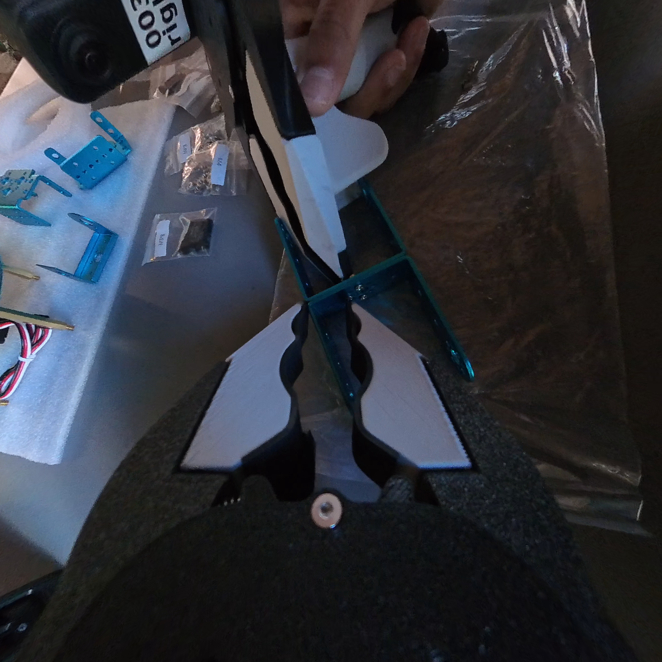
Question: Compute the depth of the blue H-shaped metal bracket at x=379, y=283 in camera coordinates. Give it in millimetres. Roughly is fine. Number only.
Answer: 149

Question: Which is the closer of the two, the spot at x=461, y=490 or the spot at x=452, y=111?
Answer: spot at x=461, y=490

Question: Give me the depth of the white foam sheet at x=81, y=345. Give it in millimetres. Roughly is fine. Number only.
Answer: 200

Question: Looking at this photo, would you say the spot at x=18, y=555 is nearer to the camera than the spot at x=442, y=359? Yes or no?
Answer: no

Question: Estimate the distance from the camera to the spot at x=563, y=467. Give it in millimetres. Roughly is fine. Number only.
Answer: 119

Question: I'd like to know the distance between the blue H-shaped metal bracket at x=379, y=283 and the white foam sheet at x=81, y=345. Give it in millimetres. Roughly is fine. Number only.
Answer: 215

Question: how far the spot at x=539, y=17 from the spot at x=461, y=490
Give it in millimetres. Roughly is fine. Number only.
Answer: 288

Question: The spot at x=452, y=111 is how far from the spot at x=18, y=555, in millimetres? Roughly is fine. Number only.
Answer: 392

